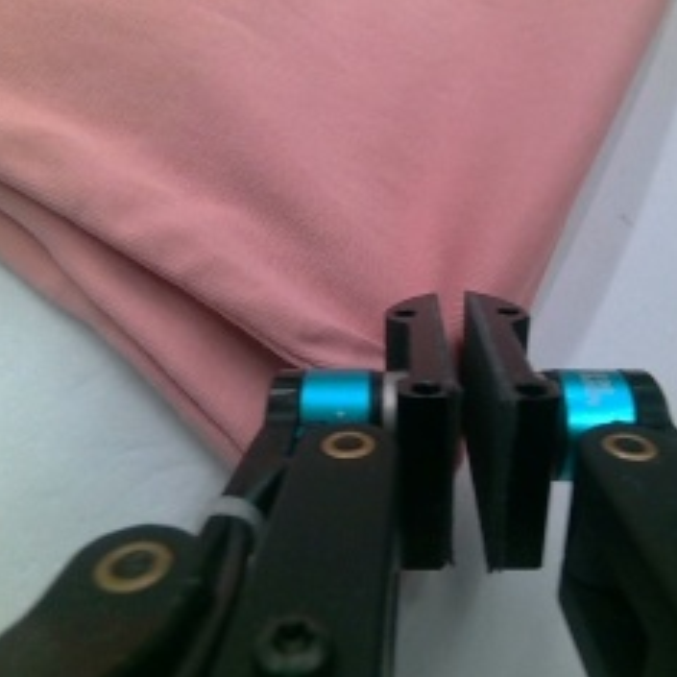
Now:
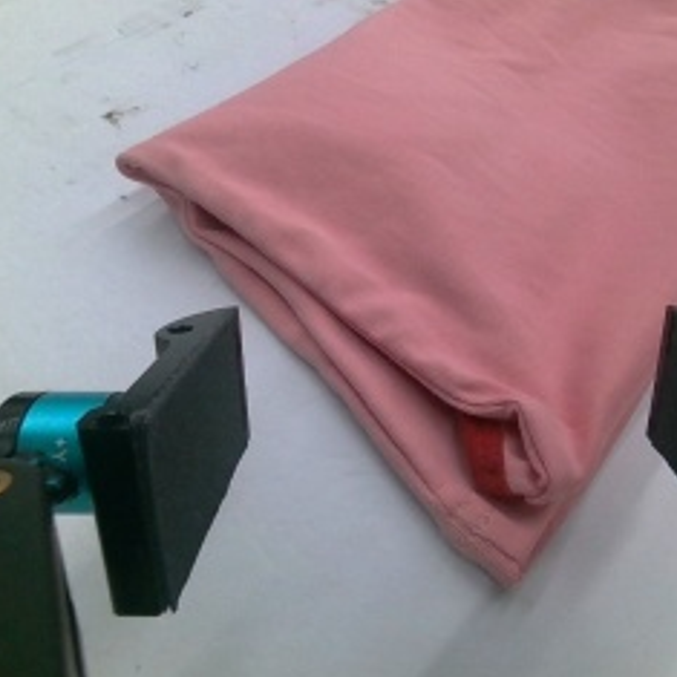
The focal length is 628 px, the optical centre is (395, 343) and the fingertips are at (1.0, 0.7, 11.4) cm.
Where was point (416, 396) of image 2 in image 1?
[238, 350]
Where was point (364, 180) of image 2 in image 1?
[131, 53]
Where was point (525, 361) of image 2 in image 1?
[385, 286]
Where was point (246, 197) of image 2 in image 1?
out of view
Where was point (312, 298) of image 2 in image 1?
[69, 226]
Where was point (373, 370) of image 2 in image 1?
[171, 320]
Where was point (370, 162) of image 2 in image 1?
[135, 28]
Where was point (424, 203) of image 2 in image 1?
[223, 79]
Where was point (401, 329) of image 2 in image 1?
[210, 257]
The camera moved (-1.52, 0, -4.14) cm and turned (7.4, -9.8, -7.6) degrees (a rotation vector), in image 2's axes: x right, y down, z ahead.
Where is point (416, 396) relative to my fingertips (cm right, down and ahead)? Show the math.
Same point in image 1: (238, 350)
Lens distortion: small
With the camera's turn undone = (238, 350) rotated by (-7.4, 9.8, 7.6) degrees = (343, 417)
Shift in x = 343 − 416 = -73 px
Pixels from centre = 343 − 395 = -52 px
Depth = (focal length × move right − pixels from centre × move ahead) / shift = (628 × (-1.52) − (-52) × (-4.14)) / (-73) = (-954.56 − 215.28) / (-73) = -1169.84 / (-73) = 16.0 cm
Right of the camera = (x − centre x) × depth / focal length = (416 − 395) × 16.0 / 628 = 0.5 cm
Down from the camera = (y − centre y) × depth / focal length = (396 − 343) × 16.0 / 628 = 1.4 cm
From the fingertips = (right, down, depth) − fingertips = (0.5, 1.4, 16.0) − (1.0, 0.7, 11.4) = (-0.5, 0.7, 4.6) cm
Between the fingers? no
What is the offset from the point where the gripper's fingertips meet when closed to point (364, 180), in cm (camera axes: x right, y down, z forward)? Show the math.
Same point in image 1: (131, 53)
Lens distortion: small
With the camera's turn undone = (131, 53) rotated by (-7.4, 9.8, 7.6) degrees = (290, 135)
Shift in x = 290 − 364 = -74 px
Pixels from centre = 290 − 395 = -105 px
Depth = (focal length × move right − pixels from centre × move ahead) / shift = (628 × (-1.52) − (-105) × (-4.14)) / (-74) = (-954.56 − 434.7) / (-74) = -1389.26 / (-74) = 18.8 cm
Right of the camera = (x − centre x) × depth / focal length = (364 − 395) × 18.8 / 628 = -0.9 cm
Down from the camera = (y − centre y) × depth / focal length = (180 − 343) × 18.8 / 628 = -4.9 cm
From the fingertips = (right, down, depth) − fingertips = (-0.9, -4.9, 18.8) − (1.0, 0.7, 11.4) = (-1.9, -5.6, 7.4) cm
Between the fingers? no
